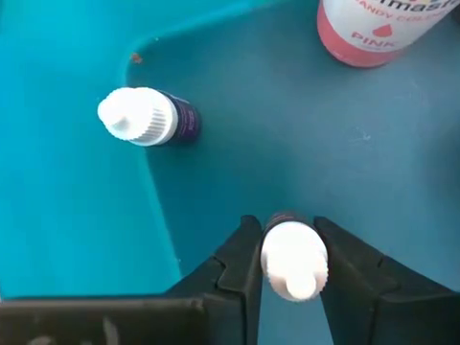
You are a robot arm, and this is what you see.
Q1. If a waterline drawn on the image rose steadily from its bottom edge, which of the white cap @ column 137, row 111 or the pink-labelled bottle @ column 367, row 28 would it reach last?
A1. the pink-labelled bottle

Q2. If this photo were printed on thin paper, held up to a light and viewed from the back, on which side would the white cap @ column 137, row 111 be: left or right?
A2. right

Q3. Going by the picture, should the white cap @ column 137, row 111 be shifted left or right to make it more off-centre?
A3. left

